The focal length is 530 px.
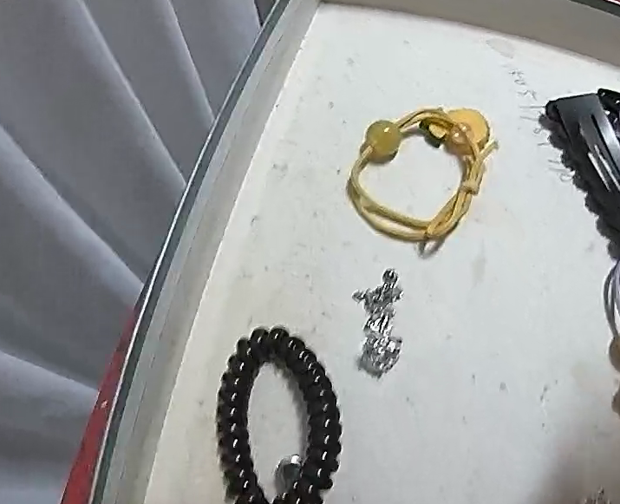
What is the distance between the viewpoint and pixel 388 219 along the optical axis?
0.190 meters

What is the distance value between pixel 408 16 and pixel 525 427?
0.620 feet

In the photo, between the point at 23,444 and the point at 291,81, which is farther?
the point at 23,444

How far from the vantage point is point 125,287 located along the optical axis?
0.447 metres

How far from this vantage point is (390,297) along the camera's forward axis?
17.9cm

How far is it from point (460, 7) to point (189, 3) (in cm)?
29.5

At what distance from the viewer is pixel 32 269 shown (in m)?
0.354

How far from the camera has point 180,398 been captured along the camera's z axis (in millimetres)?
175

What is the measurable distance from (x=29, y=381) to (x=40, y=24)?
0.879 feet

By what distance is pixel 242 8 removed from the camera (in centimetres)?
49.5

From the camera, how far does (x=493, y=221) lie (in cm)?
18.6

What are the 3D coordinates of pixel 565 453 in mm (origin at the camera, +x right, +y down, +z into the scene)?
(83, 62, 150)

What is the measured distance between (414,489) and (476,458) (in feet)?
0.073

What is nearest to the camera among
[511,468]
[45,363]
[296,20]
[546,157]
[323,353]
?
[511,468]

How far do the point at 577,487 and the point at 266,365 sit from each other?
11.1cm

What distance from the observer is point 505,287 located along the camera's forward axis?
175 mm

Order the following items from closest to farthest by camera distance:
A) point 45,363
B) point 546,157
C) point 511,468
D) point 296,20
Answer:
point 511,468 → point 546,157 → point 296,20 → point 45,363

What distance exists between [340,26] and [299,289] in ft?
0.433

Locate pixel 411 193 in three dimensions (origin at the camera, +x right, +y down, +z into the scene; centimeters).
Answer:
(3.7, -2.2, 19.4)

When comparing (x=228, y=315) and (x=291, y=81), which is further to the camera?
(x=291, y=81)

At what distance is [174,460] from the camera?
0.545 feet

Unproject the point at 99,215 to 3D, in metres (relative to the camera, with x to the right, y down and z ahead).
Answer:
(-0.175, -0.036, 0.426)

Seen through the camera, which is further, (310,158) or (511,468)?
(310,158)
